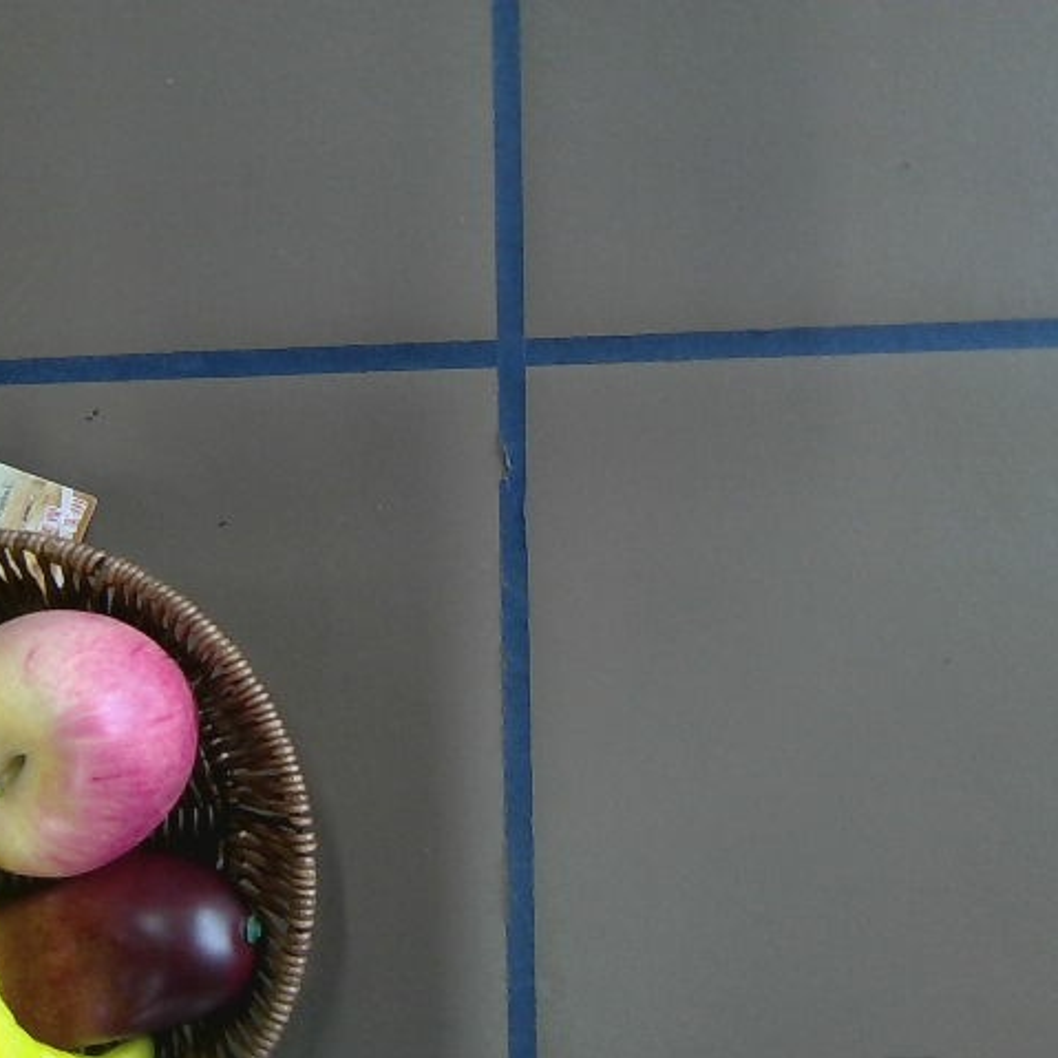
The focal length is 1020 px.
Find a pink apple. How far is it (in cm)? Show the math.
Position in the image: (78, 718)
Edge pixels: (70, 611), (85, 871)
Size in the image = √((85 − 70)² + (871 − 611)²) = 260 px
True size ≈ 8.0 cm
Depth = focal length × true size ÷ size in the image = 1020 × 8.0 ÷ 260 = 31.4 cm
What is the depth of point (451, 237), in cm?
37.6
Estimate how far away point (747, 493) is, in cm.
36.5
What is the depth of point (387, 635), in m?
0.378
